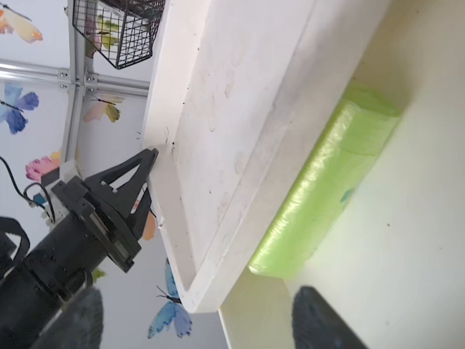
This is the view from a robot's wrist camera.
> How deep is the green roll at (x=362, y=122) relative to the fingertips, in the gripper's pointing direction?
Something like 8.6 centimeters.
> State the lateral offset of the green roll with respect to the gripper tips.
From here, 9.1 centimeters to the right.
